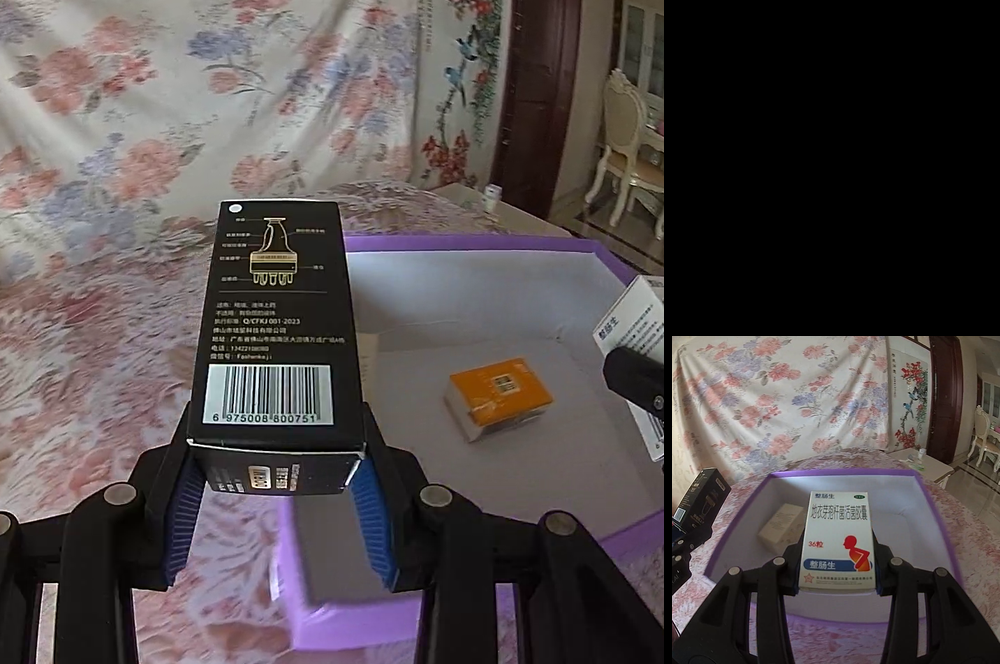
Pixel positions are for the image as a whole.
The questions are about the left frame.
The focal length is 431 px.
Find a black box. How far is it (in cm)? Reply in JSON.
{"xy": [279, 337], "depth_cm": 10.1}
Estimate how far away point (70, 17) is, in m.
0.488
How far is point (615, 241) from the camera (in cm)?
219.8
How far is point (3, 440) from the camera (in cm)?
29.7
